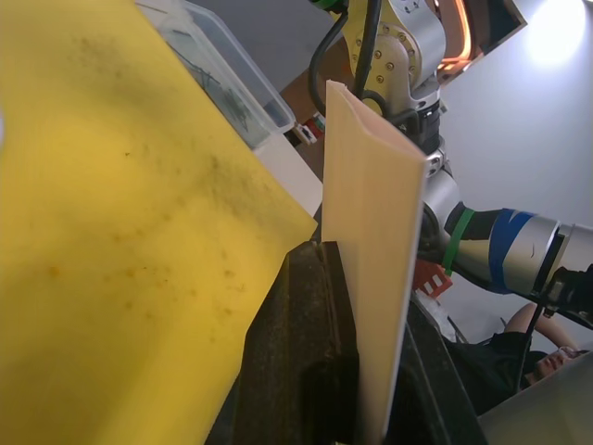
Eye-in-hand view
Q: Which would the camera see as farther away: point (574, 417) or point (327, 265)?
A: point (574, 417)
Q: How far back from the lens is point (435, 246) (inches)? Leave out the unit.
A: 13.4
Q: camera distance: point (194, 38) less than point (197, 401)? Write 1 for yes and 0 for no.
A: 0
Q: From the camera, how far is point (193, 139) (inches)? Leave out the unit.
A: 14.7
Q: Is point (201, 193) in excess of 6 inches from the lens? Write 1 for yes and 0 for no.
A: 1
